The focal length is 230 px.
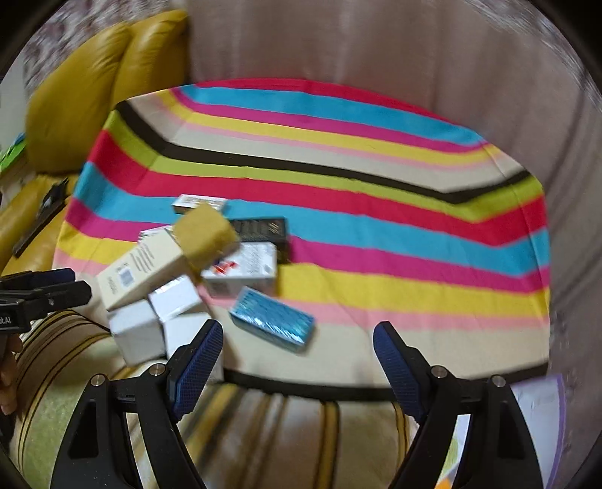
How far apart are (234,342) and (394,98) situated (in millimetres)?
634

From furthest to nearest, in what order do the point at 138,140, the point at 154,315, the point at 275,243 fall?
the point at 138,140
the point at 275,243
the point at 154,315

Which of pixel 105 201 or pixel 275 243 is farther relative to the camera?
pixel 105 201

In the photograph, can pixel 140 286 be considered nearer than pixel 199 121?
Yes

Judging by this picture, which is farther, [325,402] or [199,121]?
[199,121]

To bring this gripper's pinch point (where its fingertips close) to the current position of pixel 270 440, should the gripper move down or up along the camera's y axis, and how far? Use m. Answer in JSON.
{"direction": "down", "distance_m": 0.086}

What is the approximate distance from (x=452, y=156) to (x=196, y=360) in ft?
2.092

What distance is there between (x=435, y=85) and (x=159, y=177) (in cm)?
67.5

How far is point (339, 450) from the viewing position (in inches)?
4.68

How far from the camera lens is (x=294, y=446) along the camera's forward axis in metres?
0.119

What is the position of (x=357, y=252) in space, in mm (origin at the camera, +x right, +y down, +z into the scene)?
(76, -9, 282)

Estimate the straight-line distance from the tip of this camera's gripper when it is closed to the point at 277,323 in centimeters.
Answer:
6.3

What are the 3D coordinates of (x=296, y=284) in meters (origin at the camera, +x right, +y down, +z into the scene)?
(0.000, 0.026, 0.245)

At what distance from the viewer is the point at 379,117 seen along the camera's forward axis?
471 mm

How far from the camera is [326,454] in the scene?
0.115 m

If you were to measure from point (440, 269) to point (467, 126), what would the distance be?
50.1 centimetres

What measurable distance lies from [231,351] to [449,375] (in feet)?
0.589

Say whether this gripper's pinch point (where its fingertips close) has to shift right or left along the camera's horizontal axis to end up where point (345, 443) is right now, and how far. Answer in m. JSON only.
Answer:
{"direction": "right", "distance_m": 0.034}

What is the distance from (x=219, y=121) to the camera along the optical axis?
1.495 feet

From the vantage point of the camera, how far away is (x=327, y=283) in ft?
0.815

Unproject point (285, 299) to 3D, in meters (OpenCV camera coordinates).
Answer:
(-0.011, 0.040, 0.233)

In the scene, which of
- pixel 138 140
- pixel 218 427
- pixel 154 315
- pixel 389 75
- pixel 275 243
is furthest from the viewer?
pixel 389 75

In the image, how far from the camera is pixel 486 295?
0.824 feet

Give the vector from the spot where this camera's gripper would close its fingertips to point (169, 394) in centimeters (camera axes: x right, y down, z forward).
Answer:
(-4.5, 1.0, -6.8)

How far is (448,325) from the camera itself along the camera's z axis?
220mm

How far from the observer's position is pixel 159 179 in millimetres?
358

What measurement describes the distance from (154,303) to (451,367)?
300 millimetres
